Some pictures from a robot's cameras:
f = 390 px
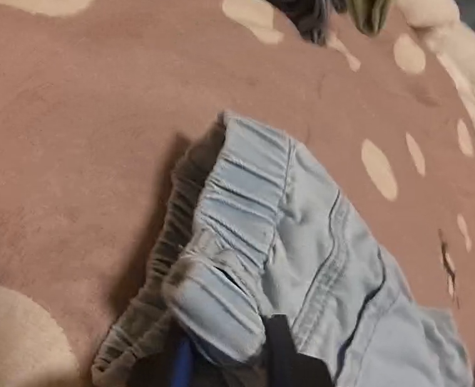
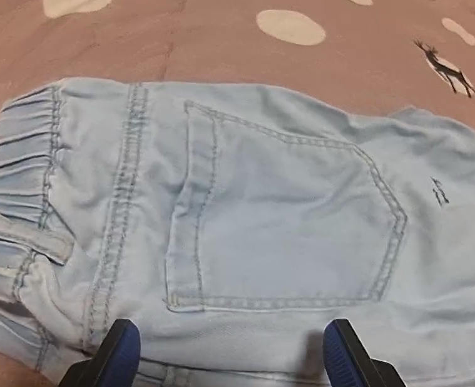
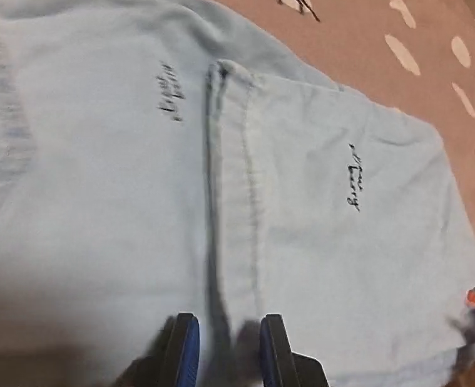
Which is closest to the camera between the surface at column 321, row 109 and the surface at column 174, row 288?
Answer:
surface at column 174, row 288
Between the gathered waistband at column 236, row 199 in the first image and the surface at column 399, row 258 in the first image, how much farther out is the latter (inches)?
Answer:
7.6
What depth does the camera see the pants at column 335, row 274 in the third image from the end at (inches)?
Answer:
5.9
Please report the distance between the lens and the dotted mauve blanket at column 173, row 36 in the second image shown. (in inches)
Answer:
11.0
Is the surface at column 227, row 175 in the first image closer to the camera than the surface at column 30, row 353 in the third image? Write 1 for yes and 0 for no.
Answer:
0
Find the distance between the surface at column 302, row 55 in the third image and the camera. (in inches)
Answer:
10.6
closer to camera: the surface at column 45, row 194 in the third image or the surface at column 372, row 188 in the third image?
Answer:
surface at column 45, row 194 in the third image
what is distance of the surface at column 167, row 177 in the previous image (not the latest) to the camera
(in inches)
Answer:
6.2
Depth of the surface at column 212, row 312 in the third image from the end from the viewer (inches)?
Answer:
4.2
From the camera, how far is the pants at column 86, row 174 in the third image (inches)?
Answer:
4.5
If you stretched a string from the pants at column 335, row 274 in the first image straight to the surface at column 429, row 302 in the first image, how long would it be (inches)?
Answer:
10.4
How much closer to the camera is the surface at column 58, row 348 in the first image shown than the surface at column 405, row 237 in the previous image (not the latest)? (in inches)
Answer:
3.2
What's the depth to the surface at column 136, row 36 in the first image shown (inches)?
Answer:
7.2
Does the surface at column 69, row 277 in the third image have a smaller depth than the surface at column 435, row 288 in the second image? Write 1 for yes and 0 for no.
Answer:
1
